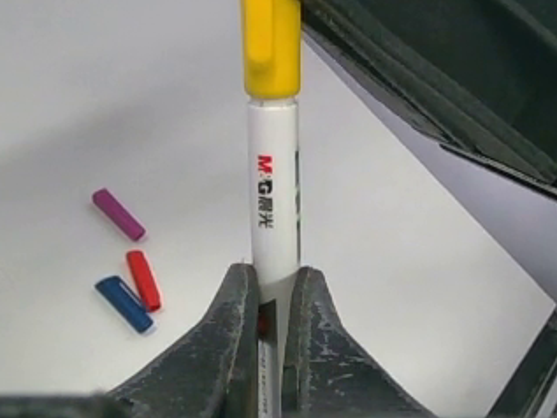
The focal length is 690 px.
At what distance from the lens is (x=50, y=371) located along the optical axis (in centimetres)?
38.3

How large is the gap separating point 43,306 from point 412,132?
0.472 m

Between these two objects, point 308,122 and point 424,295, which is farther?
point 308,122

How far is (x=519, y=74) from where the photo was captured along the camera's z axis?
0.148m

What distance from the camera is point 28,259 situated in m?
0.421

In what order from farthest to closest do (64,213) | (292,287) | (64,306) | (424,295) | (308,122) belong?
(308,122)
(424,295)
(64,213)
(64,306)
(292,287)

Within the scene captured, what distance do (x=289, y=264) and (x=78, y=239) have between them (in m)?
0.334

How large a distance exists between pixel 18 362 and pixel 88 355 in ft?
0.128

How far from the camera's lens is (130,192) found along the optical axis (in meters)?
0.495

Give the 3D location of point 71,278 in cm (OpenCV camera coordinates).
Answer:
(-12.6, 4.2, 42.7)

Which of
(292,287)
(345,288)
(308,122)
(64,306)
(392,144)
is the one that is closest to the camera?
(292,287)

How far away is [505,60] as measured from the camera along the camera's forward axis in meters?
0.145

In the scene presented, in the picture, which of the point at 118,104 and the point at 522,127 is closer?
the point at 522,127

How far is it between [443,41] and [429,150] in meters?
0.629

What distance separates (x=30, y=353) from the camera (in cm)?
38.4

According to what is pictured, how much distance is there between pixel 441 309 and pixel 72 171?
0.326 m

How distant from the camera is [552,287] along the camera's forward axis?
28.35 inches

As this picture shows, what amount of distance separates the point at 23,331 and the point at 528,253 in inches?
20.87

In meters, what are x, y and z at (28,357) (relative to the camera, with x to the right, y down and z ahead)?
(-0.136, 0.081, 0.382)

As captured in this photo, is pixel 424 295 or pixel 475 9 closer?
pixel 475 9

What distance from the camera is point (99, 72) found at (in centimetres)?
55.7

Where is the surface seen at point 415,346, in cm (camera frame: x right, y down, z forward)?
(11.0, 11.0, 54.7)

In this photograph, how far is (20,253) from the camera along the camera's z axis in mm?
419
